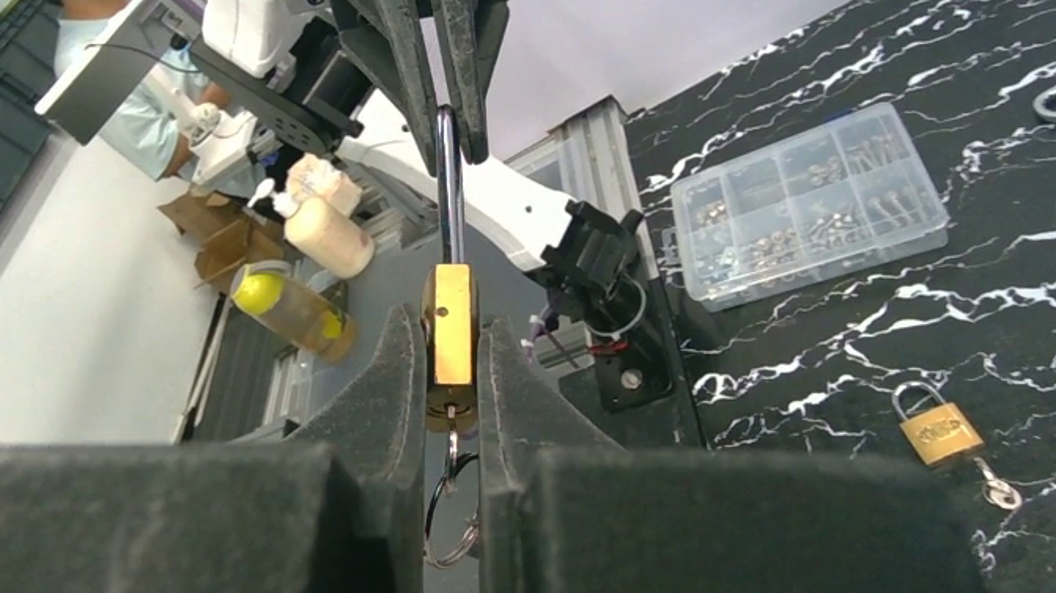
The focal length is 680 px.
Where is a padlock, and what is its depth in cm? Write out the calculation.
Pixel: (940, 434)
Edges: (907, 382), (957, 457)
Span in the image = sqrt((957 - 907)^2 + (457 - 382)^2) = 90 px
Actual span ≈ 6.0 cm
Distance from the camera = focal length * actual span / span in the image = 680 * 6.0 / 90 = 45.3 cm
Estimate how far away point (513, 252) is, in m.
0.57
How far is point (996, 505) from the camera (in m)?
0.42
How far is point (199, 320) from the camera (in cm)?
268.4
